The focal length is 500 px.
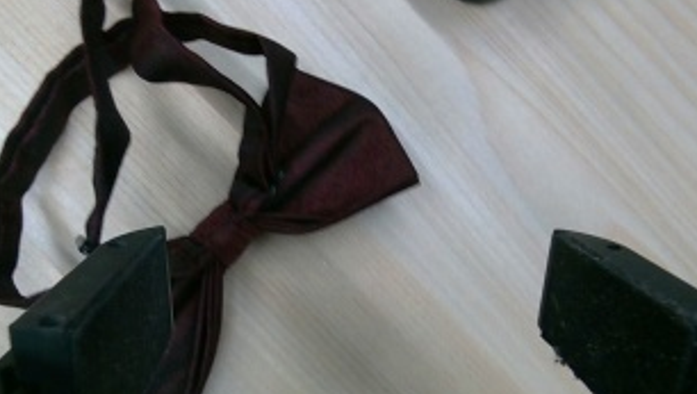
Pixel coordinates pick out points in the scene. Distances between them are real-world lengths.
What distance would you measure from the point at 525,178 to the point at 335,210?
75mm

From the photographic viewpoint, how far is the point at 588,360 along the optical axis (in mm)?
86

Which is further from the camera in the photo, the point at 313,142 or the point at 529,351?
the point at 529,351

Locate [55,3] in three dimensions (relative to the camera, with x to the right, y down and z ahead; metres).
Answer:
(-0.098, -0.065, 0.162)

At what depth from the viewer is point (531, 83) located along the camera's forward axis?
0.617ft

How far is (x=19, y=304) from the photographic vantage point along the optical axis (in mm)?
148

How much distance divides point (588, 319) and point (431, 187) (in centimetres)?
9.6

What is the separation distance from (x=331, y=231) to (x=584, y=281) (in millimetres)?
96

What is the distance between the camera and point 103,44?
158 millimetres

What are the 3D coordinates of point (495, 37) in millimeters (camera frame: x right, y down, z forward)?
(53, -58, 187)

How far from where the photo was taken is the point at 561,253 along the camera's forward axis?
94mm

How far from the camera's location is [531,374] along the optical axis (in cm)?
17.8

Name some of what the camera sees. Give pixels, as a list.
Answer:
- bow tie [310,167]

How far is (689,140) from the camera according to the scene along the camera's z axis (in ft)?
0.65

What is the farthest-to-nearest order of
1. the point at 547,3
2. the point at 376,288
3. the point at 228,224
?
1. the point at 547,3
2. the point at 376,288
3. the point at 228,224

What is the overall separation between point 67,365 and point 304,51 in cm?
13.7

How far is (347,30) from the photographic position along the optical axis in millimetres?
178

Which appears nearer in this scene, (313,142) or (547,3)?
(313,142)
